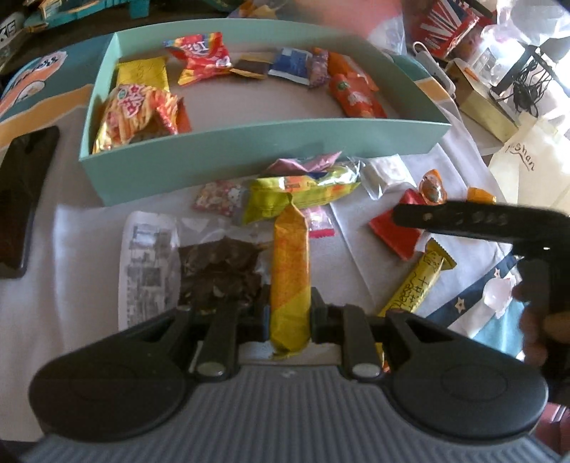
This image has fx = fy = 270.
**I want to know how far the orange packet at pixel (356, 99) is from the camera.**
approximately 28.6 cm

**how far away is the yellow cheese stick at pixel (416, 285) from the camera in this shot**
approximately 19.6 cm

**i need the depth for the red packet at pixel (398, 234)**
approximately 22.4 cm

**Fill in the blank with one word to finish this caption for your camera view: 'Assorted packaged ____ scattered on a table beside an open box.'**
Snacks

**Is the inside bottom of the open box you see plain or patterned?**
Plain

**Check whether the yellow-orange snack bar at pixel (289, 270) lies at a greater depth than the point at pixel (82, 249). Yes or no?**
no

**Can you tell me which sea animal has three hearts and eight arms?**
An octopus has three hearts and eight arms.

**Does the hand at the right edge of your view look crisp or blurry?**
Blurry

